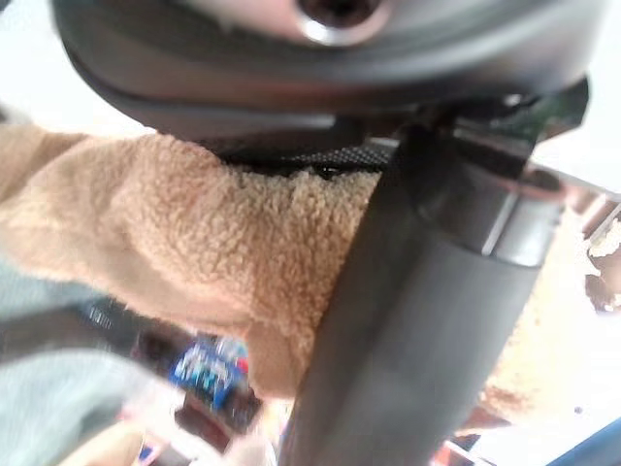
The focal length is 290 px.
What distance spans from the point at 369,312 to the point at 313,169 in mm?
37

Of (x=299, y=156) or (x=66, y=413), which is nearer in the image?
(x=299, y=156)

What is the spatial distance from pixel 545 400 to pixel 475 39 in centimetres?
9.4

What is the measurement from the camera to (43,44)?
0.176 metres

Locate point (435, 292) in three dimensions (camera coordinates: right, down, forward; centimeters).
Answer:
(2.1, 0.9, 5.8)

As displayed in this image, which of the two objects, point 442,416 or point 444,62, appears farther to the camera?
point 442,416

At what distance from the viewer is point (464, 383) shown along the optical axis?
0.068 metres

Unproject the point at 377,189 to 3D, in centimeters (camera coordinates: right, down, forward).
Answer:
(1.1, -1.2, 6.2)

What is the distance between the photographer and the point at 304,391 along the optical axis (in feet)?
0.278

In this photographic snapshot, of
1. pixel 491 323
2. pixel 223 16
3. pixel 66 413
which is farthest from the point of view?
pixel 66 413

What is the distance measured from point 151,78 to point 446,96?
5.0 cm

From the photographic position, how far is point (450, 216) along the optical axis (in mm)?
52

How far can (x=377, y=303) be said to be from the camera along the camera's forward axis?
0.063 meters

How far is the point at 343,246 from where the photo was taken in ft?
0.254

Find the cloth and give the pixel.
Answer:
(195, 252)

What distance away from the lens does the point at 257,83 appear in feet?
0.161

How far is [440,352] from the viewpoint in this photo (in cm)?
6.2

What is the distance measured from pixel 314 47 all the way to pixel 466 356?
0.213 ft
